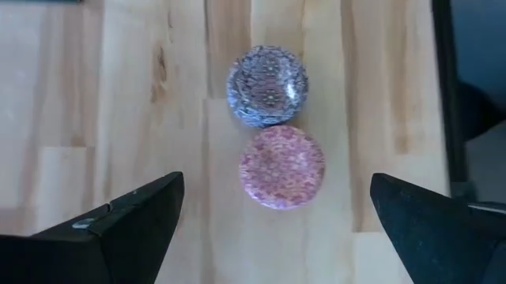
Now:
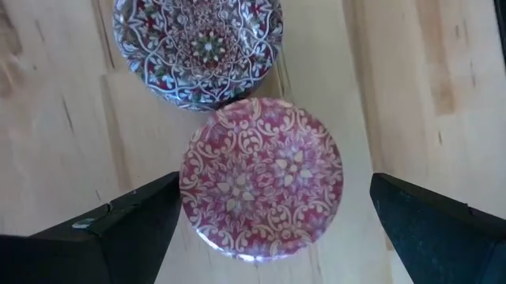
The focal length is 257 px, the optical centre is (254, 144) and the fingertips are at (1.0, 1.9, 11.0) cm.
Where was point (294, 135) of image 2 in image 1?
[299, 144]
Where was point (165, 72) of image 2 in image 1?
[248, 105]
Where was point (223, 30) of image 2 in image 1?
[279, 90]
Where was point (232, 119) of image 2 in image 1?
[267, 136]
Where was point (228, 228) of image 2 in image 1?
[265, 189]
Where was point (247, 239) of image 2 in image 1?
[274, 195]
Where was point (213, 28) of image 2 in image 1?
[274, 89]
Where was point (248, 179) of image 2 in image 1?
[275, 165]
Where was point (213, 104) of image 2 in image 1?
[266, 124]
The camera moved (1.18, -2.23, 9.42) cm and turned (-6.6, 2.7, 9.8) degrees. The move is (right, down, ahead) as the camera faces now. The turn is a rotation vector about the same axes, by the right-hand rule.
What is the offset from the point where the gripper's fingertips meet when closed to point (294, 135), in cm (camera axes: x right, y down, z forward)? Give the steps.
Same point in image 1: (299, 144)
Lens distortion: small
Without the rotation = (299, 144) rotated by (6.6, -2.7, -9.8) degrees = (284, 108)
Shift in y = 108 - 135 = -27 px
Pixels from centre = 108 - 144 = -36 px
Depth = (focal length · move down - pixels from centre · move ahead) / shift = (257 · (-2.23) - (-36) · 9.42) / (-27) = (-573.11 - (-339.12)) / (-27) = -233.99 / (-27) = 8.7 cm
Right of the camera = (x - centre x) · depth / focal length = (294 - 254) · 8.7 / 257 = 1.4 cm
Down from the camera = (y - centre y) · depth / focal length = (135 - 144) · 8.7 / 257 = -0.3 cm
Offset = (right, down, depth) - fingertips = (1.4, -0.3, 8.7) - (1.0, 1.9, 11.0) = (0.4, -2.2, -2.3) cm
Would the fingertips close on that exact spot? no
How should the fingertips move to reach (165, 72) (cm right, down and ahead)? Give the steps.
Same point in image 1: (248, 105)
Lens distortion: small
Without the rotation = (248, 105) rotated by (6.6, -2.7, -9.8) degrees = (226, 77)
Shift in x = 226 - 165 = 61 px
Pixels from centre = 226 - 254 = -28 px
Depth = (focal length · move right - pixels from centre · move ahead) / shift = (257 · 1.18 - (-28) · 9.42) / 61 = (303.26 - (-263.76)) / 61 = 567.02 / 61 = 9.3 cm
Right of the camera = (x - centre x) · depth / focal length = (165 - 254) · 9.3 / 257 = -3.2 cm
Down from the camera = (y - centre y) · depth / focal length = (72 - 144) · 9.3 / 257 = -2.6 cm
Offset = (right, down, depth) - fingertips = (-3.2, -2.6, 9.3) - (1.0, 1.9, 11.0) = (-4.2, -4.5, -1.7) cm
Would the fingertips close on that exact spot? no
